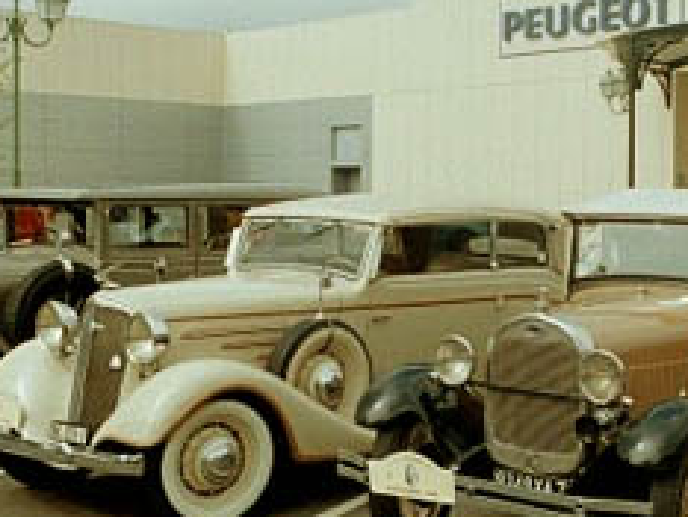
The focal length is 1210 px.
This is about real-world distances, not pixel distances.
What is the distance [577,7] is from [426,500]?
78.9ft

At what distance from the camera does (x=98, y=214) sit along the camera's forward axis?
10.3 m

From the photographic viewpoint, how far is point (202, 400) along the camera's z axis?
253 inches

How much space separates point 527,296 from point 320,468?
1837mm

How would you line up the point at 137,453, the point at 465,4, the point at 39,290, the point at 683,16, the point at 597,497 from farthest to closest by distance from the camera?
1. the point at 465,4
2. the point at 683,16
3. the point at 39,290
4. the point at 137,453
5. the point at 597,497

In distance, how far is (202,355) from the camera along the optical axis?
23.2 feet

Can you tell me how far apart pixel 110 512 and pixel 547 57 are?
23.5m

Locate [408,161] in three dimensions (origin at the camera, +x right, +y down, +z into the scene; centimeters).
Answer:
(178, -264, 3288)

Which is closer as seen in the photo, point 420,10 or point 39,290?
point 39,290

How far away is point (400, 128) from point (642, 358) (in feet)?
92.6

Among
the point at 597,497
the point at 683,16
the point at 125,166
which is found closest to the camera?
the point at 597,497

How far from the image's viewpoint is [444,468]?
17.9 ft

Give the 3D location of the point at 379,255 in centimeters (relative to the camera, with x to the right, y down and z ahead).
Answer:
(23, -2, 768)

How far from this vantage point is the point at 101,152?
118ft

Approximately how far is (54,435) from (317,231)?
2123 mm

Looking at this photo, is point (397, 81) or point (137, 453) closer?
point (137, 453)

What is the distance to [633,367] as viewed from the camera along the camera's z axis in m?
5.20

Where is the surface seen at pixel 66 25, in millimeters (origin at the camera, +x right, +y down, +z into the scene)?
(-7478, -6442, 35128)

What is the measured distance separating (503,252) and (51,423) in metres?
3.17

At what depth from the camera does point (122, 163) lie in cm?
3649

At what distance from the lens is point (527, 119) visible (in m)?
29.4

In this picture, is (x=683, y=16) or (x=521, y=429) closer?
(x=521, y=429)

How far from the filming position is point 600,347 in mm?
5185
